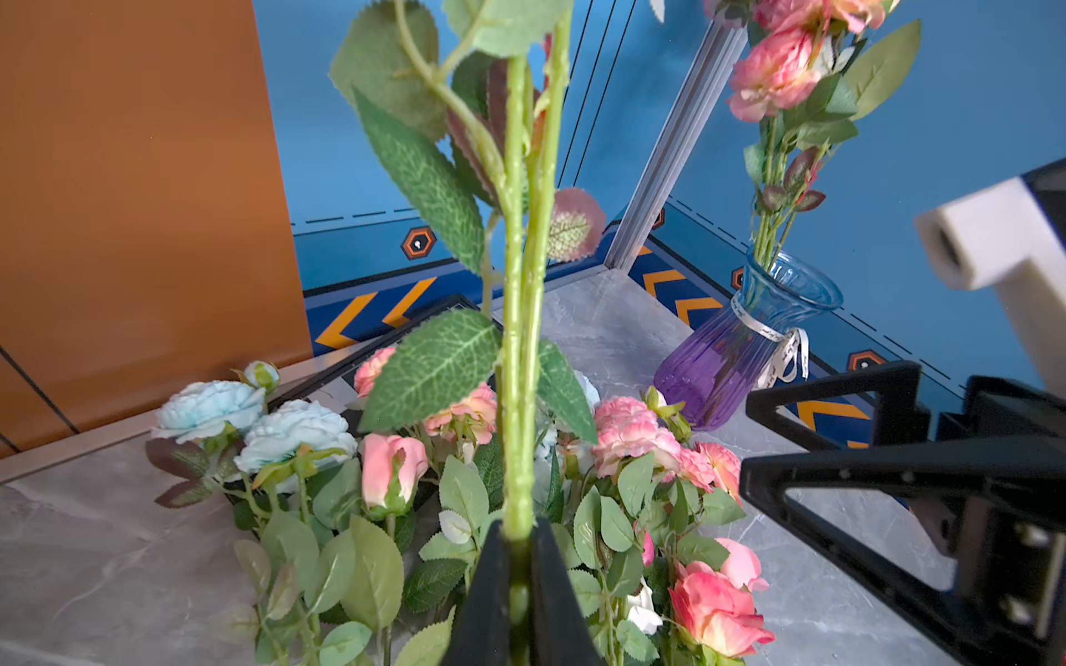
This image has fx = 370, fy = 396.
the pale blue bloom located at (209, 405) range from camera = 26.4 centimeters
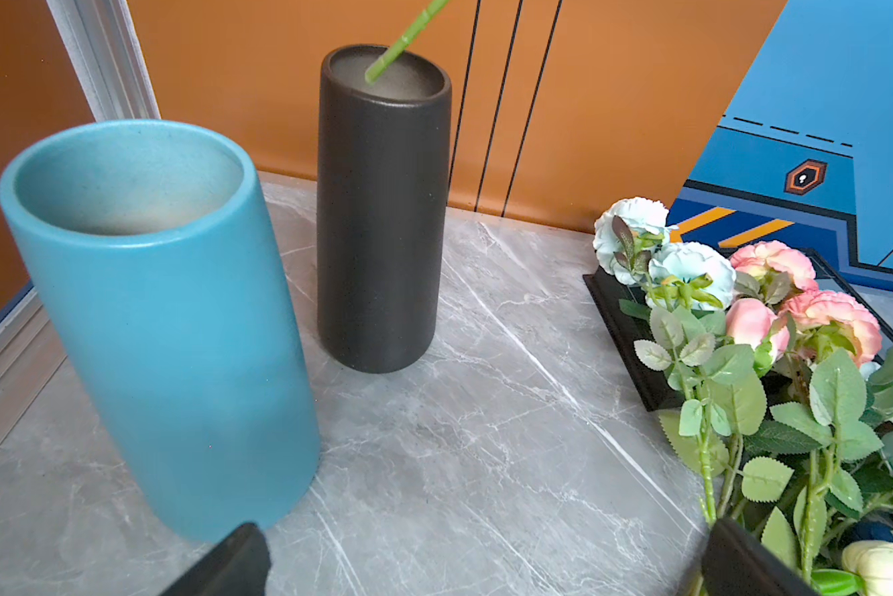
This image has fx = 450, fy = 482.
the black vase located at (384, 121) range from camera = 23.1 centimeters
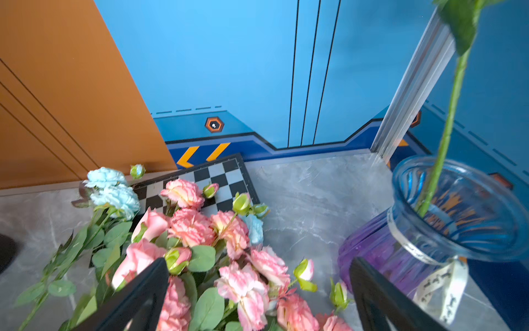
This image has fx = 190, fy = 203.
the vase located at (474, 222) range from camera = 18.0 centimeters
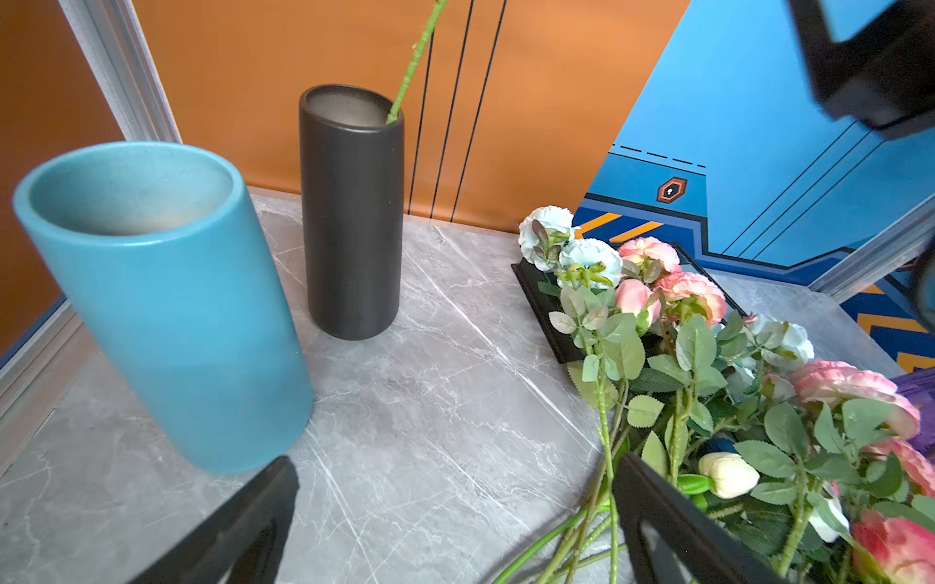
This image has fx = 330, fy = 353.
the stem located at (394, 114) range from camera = 22.2 centimeters
